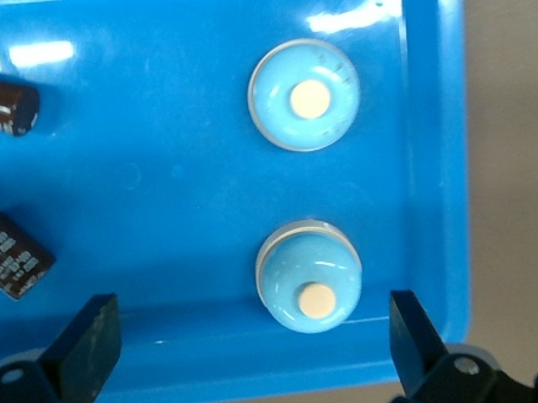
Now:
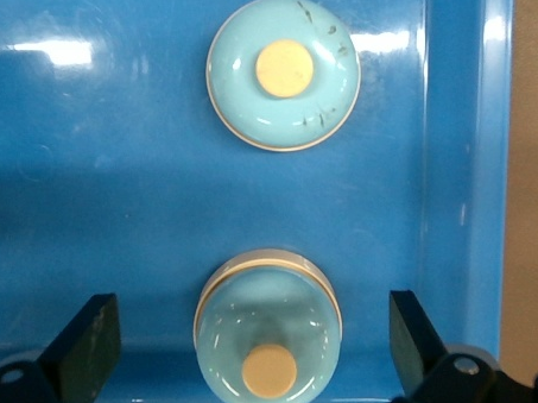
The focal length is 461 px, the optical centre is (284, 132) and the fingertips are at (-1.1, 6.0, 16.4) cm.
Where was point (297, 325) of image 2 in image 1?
[331, 269]
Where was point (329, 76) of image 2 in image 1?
[340, 99]
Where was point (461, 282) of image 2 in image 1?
[440, 222]
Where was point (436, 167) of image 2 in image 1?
[418, 147]
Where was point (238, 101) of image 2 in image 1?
[277, 122]
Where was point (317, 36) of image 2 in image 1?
[330, 72]
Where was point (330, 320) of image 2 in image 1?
[352, 264]
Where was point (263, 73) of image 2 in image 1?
[295, 103]
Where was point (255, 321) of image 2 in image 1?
[302, 270]
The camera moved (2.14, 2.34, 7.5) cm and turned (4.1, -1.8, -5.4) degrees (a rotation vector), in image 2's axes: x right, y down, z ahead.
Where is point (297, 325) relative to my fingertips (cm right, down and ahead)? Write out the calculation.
Same point in image 1: (331, 269)
Lens distortion: small
Without the rotation = (331, 269) rotated by (-4.1, 1.8, 5.4) degrees = (332, 311)
Parallax in x = 332 - 297 = 35 px
Pixels from centre = 332 - 284 = 48 px
Depth = (focal length * move right - pixels from centre * move ahead) / parallax = (461 * 2.14 - 48 * 7.5) / 35 = (986.54 - 360) / 35 = 626.54 / 35 = 17.9 cm
Right of the camera = (x - centre x) * depth / focal length = (297 - 284) * 17.9 / 461 = 0.5 cm
Down from the camera = (y - centre y) * depth / focal length = (325 - 132) * 17.9 / 461 = 7.5 cm
From the fingertips = (right, down, depth) - fingertips = (0.5, 7.5, 17.9) - (-1.1, 6.0, 16.4) = (1.6, 1.5, 1.5) cm
Between the fingers? maybe
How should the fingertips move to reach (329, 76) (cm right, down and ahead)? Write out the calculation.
Same point in image 1: (340, 99)
Lens distortion: small
Without the rotation = (340, 99) rotated by (-4.1, 1.8, 5.4) degrees = (356, 138)
Parallax in y = 138 - 76 = 62 px
Pixels from centre = 138 - 132 = 6 px
Depth = (focal length * move down - pixels from centre * move ahead) / parallax = (461 * 2.34 - 6 * 7.5) / 62 = (1078.74 - 45) / 62 = 1033.74 / 62 = 16.7 cm
Right of the camera = (x - centre x) * depth / focal length = (329 - 284) * 16.7 / 461 = 1.6 cm
Down from the camera = (y - centre y) * depth / focal length = (76 - 132) * 16.7 / 461 = -2.0 cm
From the fingertips = (right, down, depth) - fingertips = (1.6, -2.0, 16.7) - (-1.1, 6.0, 16.4) = (2.7, -8.0, 0.3) cm
Between the fingers? no
